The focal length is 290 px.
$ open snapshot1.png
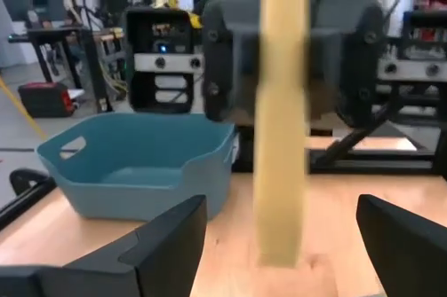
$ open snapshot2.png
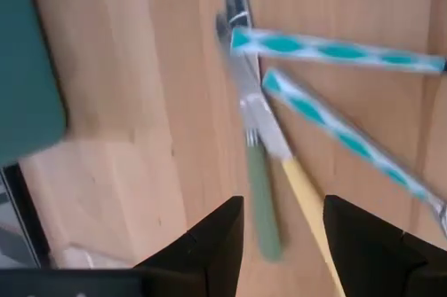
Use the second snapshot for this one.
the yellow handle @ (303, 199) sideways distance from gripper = 2.5 cm right
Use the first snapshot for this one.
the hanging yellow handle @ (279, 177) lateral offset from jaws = 0.2 cm left
